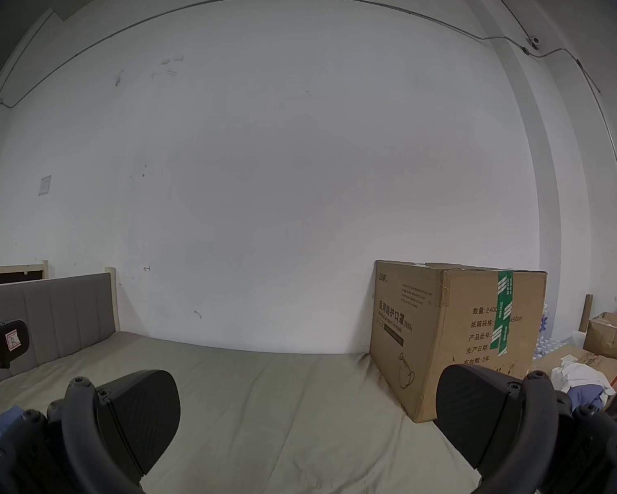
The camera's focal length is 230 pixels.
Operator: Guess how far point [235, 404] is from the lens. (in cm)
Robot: 63.2 cm.
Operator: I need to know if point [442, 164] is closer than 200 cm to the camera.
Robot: yes
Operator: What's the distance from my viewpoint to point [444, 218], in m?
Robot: 1.195 m or so.
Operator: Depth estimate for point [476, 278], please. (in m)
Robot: It's roughly 0.554 m from the lens.
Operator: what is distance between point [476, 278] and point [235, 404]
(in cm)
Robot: It comes to 85.3 cm.
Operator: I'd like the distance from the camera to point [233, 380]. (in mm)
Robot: It's roughly 792 mm from the lens.
